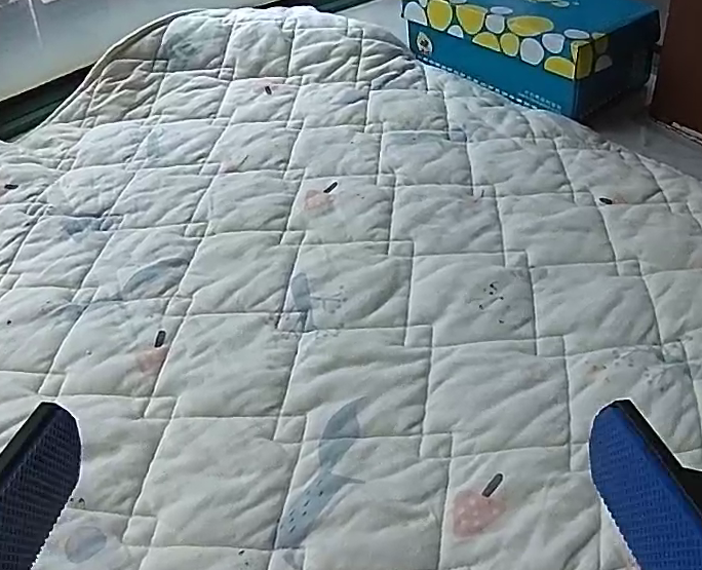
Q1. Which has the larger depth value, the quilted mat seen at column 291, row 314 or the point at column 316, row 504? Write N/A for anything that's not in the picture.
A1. the quilted mat seen at column 291, row 314

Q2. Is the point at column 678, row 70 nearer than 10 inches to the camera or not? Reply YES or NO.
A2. NO

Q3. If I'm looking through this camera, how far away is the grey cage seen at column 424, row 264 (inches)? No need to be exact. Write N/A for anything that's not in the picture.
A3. N/A

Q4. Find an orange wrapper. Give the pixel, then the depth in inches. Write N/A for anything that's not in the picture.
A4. N/A

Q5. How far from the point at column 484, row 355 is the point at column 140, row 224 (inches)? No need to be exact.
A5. 11 inches

